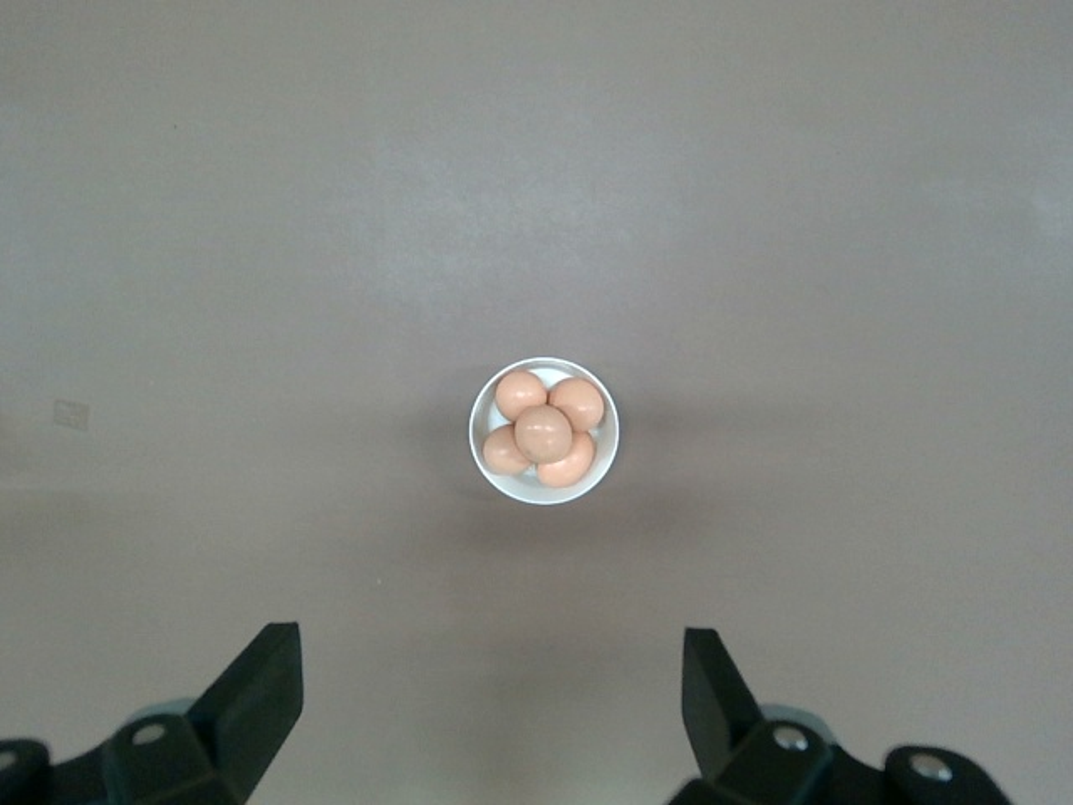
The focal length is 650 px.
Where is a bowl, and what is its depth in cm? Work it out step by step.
Pixel: (523, 487)
Edges: (470, 431), (619, 431)
Span in the image = 619 − 470 = 149 px
Actual span ≈ 12.1 cm
Depth = focal length × actual span ÷ span in the image = 650 × 12.1 ÷ 149 = 52.8 cm
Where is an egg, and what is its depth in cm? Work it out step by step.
Pixel: (542, 428)
Edges: (515, 433), (572, 433)
Span in the image = 572 − 515 = 57 px
Actual span ≈ 4.4 cm
Depth = focal length × actual span ÷ span in the image = 650 × 4.4 ÷ 57 = 50.2 cm
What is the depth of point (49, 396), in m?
0.558
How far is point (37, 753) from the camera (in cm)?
11.4
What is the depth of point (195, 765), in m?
0.100
